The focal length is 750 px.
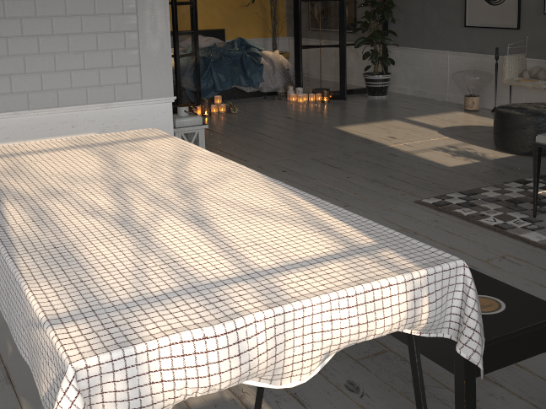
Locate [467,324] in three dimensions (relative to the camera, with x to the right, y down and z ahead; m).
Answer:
(0.39, 0.24, 1.53)

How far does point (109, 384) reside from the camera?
122 cm

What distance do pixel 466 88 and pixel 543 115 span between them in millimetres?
2223

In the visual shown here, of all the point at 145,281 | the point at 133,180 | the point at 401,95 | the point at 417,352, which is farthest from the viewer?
the point at 401,95

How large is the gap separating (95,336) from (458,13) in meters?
7.80

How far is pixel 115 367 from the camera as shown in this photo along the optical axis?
3.98 ft

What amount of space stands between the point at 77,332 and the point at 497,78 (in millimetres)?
7384

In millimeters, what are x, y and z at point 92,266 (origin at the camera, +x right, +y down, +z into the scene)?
(-374, 127, 1586)

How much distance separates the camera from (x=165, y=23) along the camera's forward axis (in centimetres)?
520

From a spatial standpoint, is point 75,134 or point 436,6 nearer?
point 75,134

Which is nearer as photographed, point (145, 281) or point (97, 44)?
point (145, 281)

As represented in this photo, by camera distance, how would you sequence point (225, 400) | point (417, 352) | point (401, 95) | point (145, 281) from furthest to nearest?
point (401, 95)
point (225, 400)
point (417, 352)
point (145, 281)

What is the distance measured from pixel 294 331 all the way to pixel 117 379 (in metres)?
0.32

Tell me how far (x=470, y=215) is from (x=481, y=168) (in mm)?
1306

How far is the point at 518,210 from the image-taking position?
14.5 ft

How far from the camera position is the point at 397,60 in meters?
9.44

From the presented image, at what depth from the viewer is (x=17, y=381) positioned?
2.75 m

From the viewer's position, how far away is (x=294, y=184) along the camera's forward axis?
5242 millimetres

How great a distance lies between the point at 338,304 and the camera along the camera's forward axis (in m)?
1.41

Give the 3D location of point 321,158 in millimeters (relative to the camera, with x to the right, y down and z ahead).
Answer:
(387, -374, 5992)

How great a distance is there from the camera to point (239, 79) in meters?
9.07

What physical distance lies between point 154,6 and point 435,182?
2311 mm

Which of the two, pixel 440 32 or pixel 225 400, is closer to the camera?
pixel 225 400
